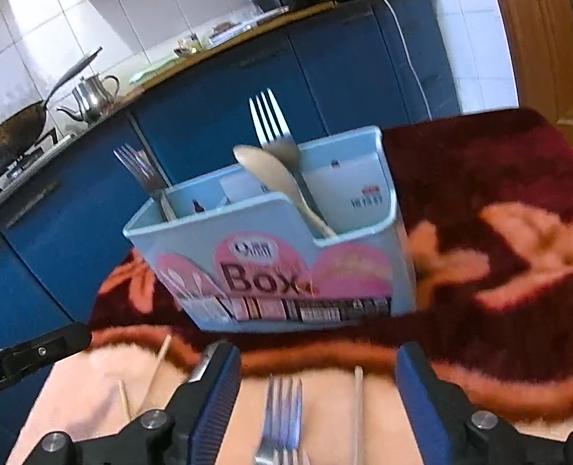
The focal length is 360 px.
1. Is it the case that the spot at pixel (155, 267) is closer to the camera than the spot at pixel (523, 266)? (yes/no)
no
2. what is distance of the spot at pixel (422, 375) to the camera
90 millimetres
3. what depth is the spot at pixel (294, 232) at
202 millimetres
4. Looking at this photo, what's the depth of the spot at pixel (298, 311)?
241 millimetres
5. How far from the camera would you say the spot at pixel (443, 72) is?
1302 millimetres
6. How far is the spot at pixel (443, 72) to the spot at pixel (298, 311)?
1436 millimetres
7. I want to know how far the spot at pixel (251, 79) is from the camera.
854 millimetres
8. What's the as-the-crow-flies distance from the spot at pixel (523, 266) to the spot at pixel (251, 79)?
799 millimetres
